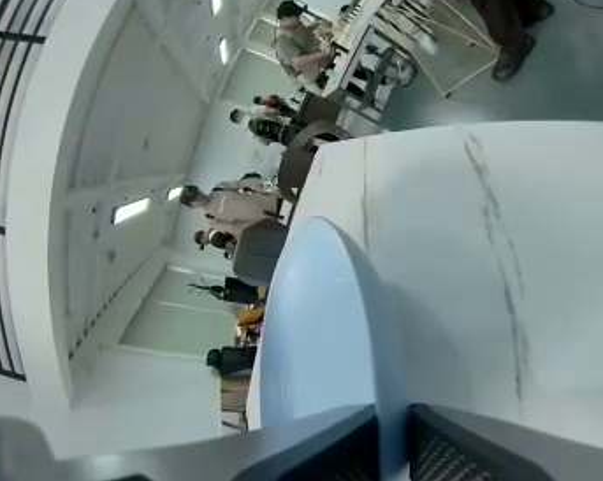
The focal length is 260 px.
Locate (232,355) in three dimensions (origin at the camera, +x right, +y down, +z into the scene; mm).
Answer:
(-1035, 1570, 3714)

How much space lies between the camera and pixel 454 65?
137.2 cm

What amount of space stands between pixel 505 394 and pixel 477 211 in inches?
4.08

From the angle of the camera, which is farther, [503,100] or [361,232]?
[503,100]

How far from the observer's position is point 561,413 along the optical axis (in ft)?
0.185

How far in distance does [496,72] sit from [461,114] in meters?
0.291

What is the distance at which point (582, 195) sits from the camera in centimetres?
7.2

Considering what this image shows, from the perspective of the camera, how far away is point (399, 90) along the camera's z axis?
2.090m

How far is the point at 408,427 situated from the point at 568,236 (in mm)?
107

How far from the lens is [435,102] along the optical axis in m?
1.498

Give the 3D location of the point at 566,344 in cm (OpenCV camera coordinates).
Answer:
(10.2, 4.0, 6.4)

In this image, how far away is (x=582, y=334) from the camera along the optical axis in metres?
0.059

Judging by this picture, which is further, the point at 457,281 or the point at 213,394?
the point at 213,394

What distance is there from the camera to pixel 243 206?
2683mm

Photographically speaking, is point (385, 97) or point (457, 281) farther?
point (385, 97)

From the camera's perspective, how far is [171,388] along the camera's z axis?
3.105m

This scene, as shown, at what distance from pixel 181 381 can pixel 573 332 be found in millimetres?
4011
